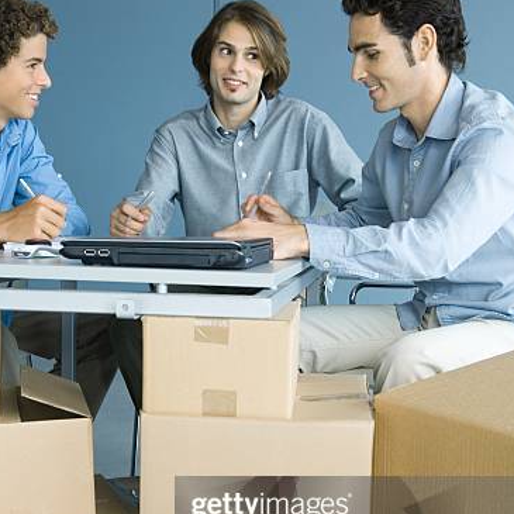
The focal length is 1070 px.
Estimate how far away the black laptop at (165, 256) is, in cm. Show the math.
Opposite edges: (60, 254), (272, 254)
Physical size ~ 28.5 cm
Size in pixels = 272 - 60 = 212 px
Depth = focal length * physical size / size in pixels = 1070 * 28.5 / 212 = 143.8 cm
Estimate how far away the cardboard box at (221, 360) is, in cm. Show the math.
Opposite edges: (143, 360), (298, 360)
Physical size ~ 20.8 cm
Size in pixels = 298 - 143 = 155 px
Depth = focal length * physical size / size in pixels = 1070 * 20.8 / 155 = 143.6 cm
